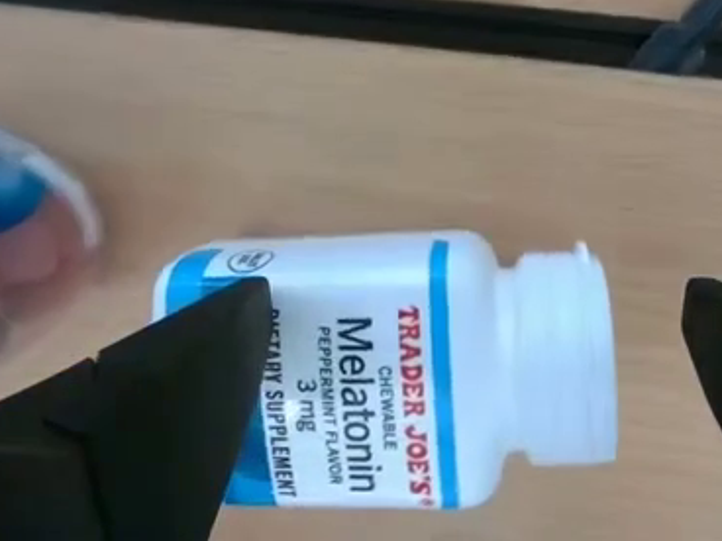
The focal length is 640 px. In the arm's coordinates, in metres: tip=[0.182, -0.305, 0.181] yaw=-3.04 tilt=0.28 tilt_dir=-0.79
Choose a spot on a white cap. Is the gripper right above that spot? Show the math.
White cap: pixel (558, 287)
Where the gripper would land: (489, 289)
Error right in the picture ≈ 0.012 m
Error up in the picture ≈ 0.000 m
Picture right, in the arm's axes = (cos(yaw), sin(yaw)) = (cos(-3.04), sin(-3.04)) = (-0.995, -0.101)
Picture up, in the arm's axes = (-sin(yaw), cos(yaw)) = (0.101, -0.995)
Move = error right × picture right + error up × picture up = 0.012 × (-0.995, -0.101) + 0.000 × (0.101, -0.995) = (-0.012, -0.001) m
Goal = tip + move = (0.182, -0.305) + (-0.012, -0.001) = (0.170, -0.306) m
Distance to move = √((-0.012)² + (-0.001)²) = 0.012 m
Lined up (within 0.02 m)? 0.012 < 0.02, so yes
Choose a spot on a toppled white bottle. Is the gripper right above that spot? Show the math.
Toppled white bottle: pixel (440, 371)
Where the gripper would land: (489, 289)
Error right in the picture ≈ -0.007 m
Error up in the picture ≈ -0.014 m
Picture right, in the arm's axes = (cos(yaw), sin(yaw)) = (cos(-3.04), sin(-3.04)) = (-0.995, -0.101)
Picture up, in the arm's axes = (-sin(yaw), cos(yaw)) = (0.101, -0.995)
Move = error right × picture right + error up × picture up = -0.007 × (-0.995, -0.101) + (-0.014) × (0.101, -0.995) = (0.006, 0.015) m
Goal = tip + move = (0.182, -0.305) + (0.006, 0.015) = (0.188, -0.290) m
Distance to move = √(0.006² + 0.015²) = 0.016 m
Lined up (within 0.02 m)? 0.016 < 0.02, so yes
